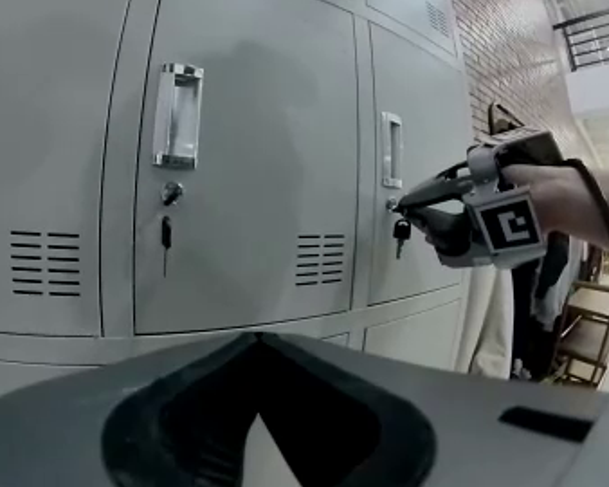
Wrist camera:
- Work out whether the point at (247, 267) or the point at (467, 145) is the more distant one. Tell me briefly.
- The point at (467, 145) is farther.
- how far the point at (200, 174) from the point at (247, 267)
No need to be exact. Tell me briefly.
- My estimate is 0.11 meters.
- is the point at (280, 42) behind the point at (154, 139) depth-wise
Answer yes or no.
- Yes.
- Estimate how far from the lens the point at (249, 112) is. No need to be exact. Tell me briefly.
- Roughly 0.26 meters.
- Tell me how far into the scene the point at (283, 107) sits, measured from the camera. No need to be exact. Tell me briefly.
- Looks like 0.28 meters.
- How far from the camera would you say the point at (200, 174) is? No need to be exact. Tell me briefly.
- 0.24 meters from the camera.
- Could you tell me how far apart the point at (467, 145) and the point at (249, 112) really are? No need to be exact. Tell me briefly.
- 0.45 meters or so.
